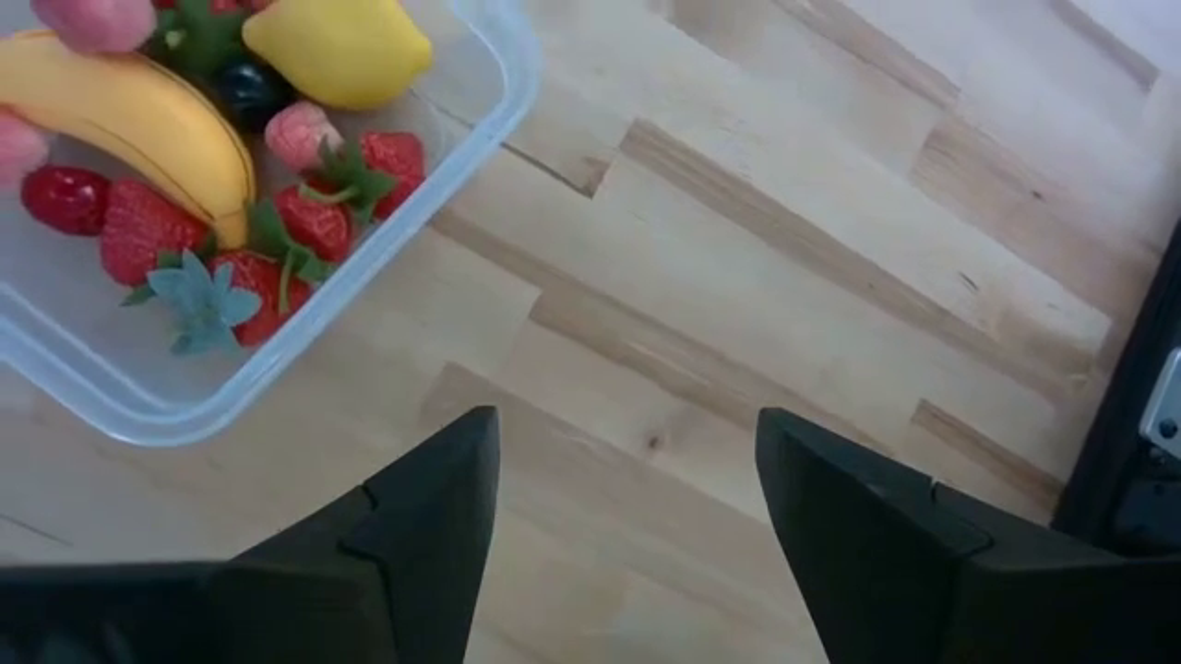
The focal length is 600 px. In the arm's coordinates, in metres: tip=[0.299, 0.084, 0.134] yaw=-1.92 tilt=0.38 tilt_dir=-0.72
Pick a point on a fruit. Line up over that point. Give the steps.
Fruit: at (63, 192)
Spot straight below the gripper: (563, 373)
Offset right in the image ≈ -0.169 m
Offset up in the image ≈ 0.063 m
Image right, in the arm's axes = (cos(yaw), sin(yaw)) = (cos(-1.92), sin(-1.92)) = (-0.342, -0.940)
Image up, in the arm's axes = (-sin(yaw), cos(yaw)) = (0.940, -0.342)
Move = offset right * image right + offset up * image up = -0.169 * (-0.342, -0.940) + 0.063 * (0.940, -0.342) = (0.117, 0.137) m
Goal = tip + move = (0.299, 0.084) + (0.117, 0.137) = (0.416, 0.221) m
Distance to move = sqrt(0.117^2 + 0.137^2) = 0.180 m
Already lined up (within 0.02 m)? 0.180 >= 0.02, so no
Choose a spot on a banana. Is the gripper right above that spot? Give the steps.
Banana: at (107, 100)
Spot straight below the gripper: (563, 373)
Offset right in the image ≈ -0.151 m
Offset up in the image ≈ 0.091 m
Image right, in the arm's axes = (cos(yaw), sin(yaw)) = (cos(-1.92), sin(-1.92)) = (-0.342, -0.940)
Image up, in the arm's axes = (-sin(yaw), cos(yaw)) = (0.940, -0.342)
Move = offset right * image right + offset up * image up = -0.151 * (-0.342, -0.940) + 0.091 * (0.940, -0.342) = (0.137, 0.111) m
Goal = tip + move = (0.299, 0.084) + (0.137, 0.111) = (0.436, 0.195) m
Distance to move = sqrt(0.137^2 + 0.111^2) = 0.176 m
Lined up (within 0.02 m)? 0.176 >= 0.02, so no
